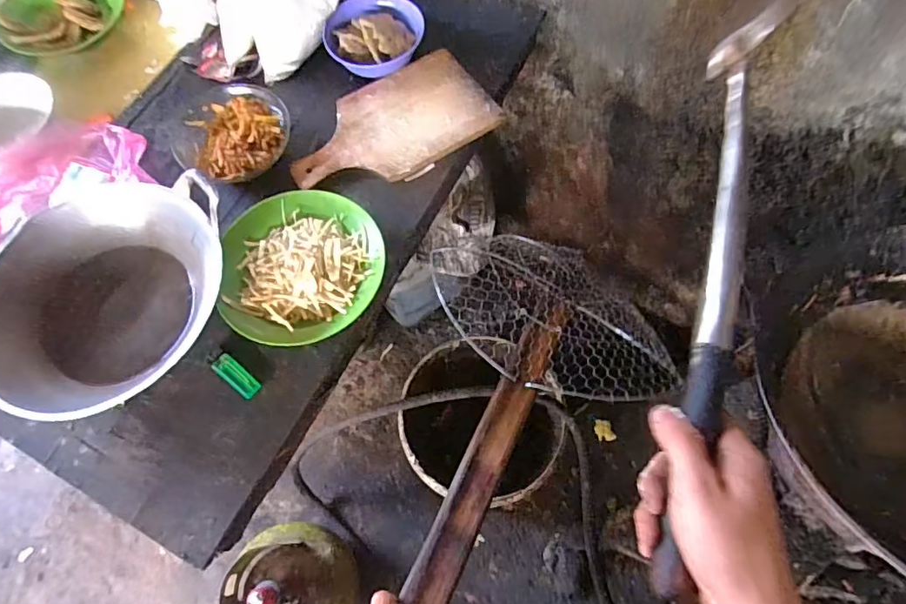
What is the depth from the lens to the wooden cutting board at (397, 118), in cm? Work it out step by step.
Opposite edges: (294, 180), (481, 86)
Actual size across the line of sight ≈ 30.5 cm
Size in pixels = √((481 − 294)² + (180 − 86)²) = 209 px
Focal length ≈ 540 px
Depth = focal length × actual size / size in pixels = 540 × 30.5 / 209 = 78.8 cm
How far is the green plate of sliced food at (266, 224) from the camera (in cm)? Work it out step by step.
Opposite edges: (222, 265), (385, 265)
Actual size across the line of sight ≈ 20.5 cm
Size in pixels = 385 − 222 = 163 px
Depth = focal length × actual size / size in pixels = 540 × 20.5 / 163 = 67.9 cm
